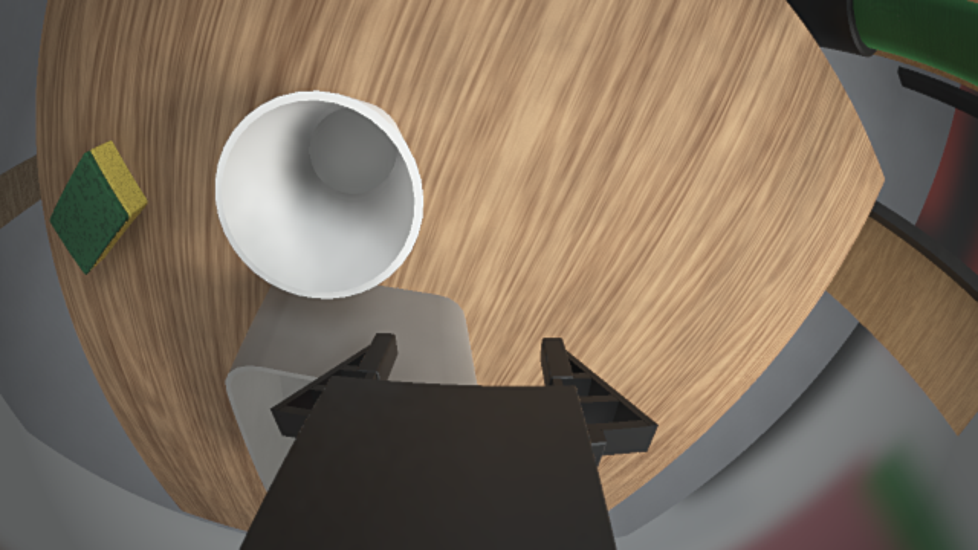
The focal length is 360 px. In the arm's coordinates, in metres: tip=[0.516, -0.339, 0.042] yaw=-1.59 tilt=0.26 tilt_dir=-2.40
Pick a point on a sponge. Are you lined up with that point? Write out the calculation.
Sponge: pixel (100, 207)
Spot straight below the gripper: (450, 239)
Offset right in the image ≈ -0.237 m
Offset up in the image ≈ 0.069 m
Image right, in the arm's axes = (cos(yaw), sin(yaw)) = (cos(-1.59), sin(-1.59)) = (-0.019, -1.000)
Image up, in the arm's axes = (-sin(yaw), cos(yaw)) = (1.000, -0.019)
Move = offset right × image right + offset up × image up = -0.237 × (-0.019, -1.000) + 0.069 × (1.000, -0.019) = (0.074, 0.236) m
Target = tip + move = (0.516, -0.339) + (0.074, 0.236) = (0.590, -0.103) m
Length of the move = √(0.074² + 0.236²) = 0.247 m
Lined up (within 0.02 m)? 0.247 ≥ 0.02, so no
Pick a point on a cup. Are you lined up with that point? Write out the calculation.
Cup: pixel (320, 194)
Spot straight below the gripper: (450, 239)
Offset right in the image ≈ -0.073 m
Offset up in the image ≈ 0.044 m
Image right, in the arm's axes = (cos(yaw), sin(yaw)) = (cos(-1.59), sin(-1.59)) = (-0.019, -1.000)
Image up, in the arm's axes = (-sin(yaw), cos(yaw)) = (1.000, -0.019)
Move = offset right × image right + offset up × image up = -0.073 × (-0.019, -1.000) + 0.044 × (1.000, -0.019) = (0.045, 0.072) m
Target = tip + move = (0.516, -0.339) + (0.045, 0.072) = (0.561, -0.267) m
Length of the move = √(0.045² + 0.072²) = 0.085 m
Lined up (within 0.02 m)? 0.085 ≥ 0.02, so no
